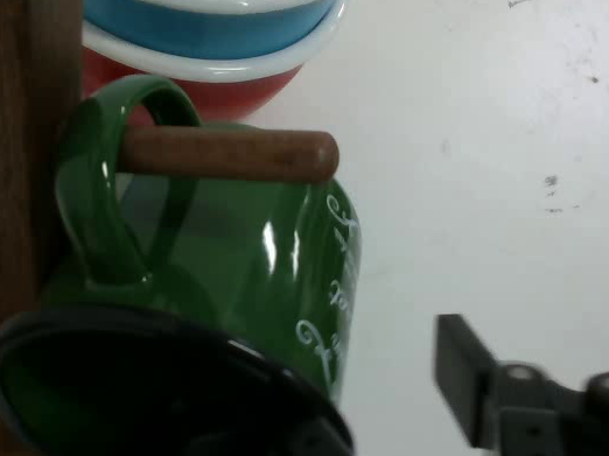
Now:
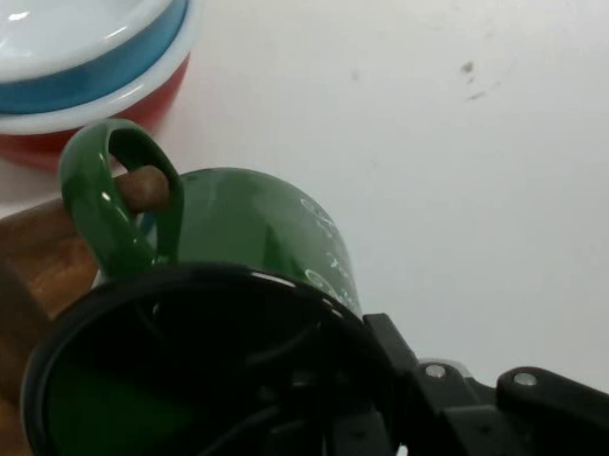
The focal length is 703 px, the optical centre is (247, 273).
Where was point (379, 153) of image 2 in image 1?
[448, 230]
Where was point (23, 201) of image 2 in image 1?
hidden
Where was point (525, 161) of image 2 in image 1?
[585, 291]
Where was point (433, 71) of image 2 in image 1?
[518, 172]
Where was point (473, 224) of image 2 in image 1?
[522, 334]
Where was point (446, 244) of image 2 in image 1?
[491, 344]
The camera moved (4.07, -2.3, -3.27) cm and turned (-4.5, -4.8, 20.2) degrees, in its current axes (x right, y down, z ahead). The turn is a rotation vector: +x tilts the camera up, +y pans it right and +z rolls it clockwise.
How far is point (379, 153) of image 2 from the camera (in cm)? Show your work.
Match in image 1: (448, 230)
Lens distortion: small
Corrected for the turn = (448, 230) rotated by (4.5, 4.8, -20.2) degrees = (477, 93)
Disparity in x = 477 - 379 = 98 px
Pixels from centre = 477 - 247 = 230 px
Depth = (focal length * move right - pixels from centre * move ahead) / disparity = (703 * 4.07 - 230 * (-3.27)) / 98 = (2861.21 - (-752.1)) / 98 = 3613.31 / 98 = 36.9 cm
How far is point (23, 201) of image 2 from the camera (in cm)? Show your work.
Match in image 1: hidden, so can't triangulate
Estimated depth ~ 36.2 cm
